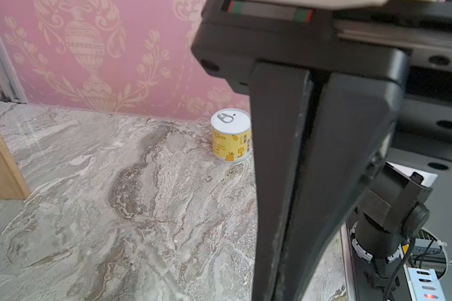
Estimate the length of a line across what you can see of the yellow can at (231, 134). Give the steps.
Actual size: about 9.2 cm
Edge pixels: (231, 108), (231, 161)
Size in the image = 161 - 108 = 53 px
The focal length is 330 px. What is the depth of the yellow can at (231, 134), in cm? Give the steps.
Distance from the camera = focal length * actual size / size in the image = 330 * 9.2 / 53 = 57.3 cm
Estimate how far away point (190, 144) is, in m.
0.632
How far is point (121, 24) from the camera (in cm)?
64.7
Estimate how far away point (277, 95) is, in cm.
10.1
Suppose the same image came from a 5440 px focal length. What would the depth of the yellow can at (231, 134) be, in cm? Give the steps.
Distance from the camera = focal length * actual size / size in the image = 5440 * 9.2 / 53 = 944.3 cm
